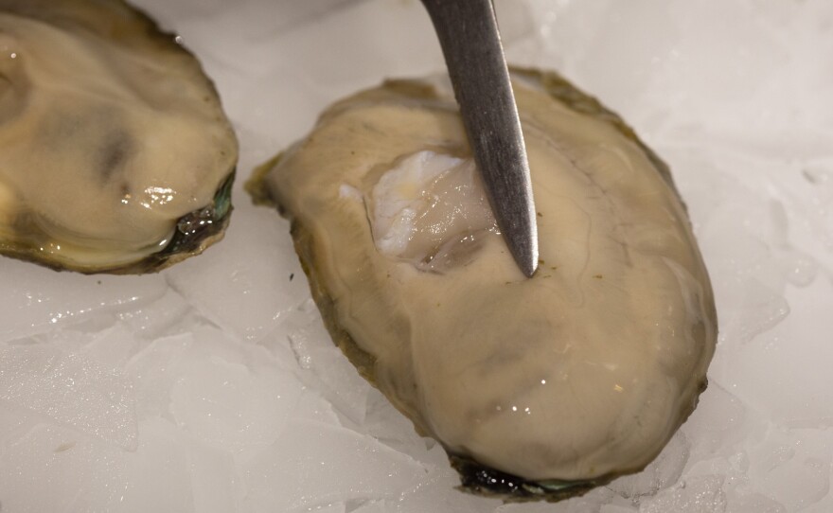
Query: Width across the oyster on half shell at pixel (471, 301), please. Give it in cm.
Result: 6.2 cm
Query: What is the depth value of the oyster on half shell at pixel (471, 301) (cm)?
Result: 19.2 cm
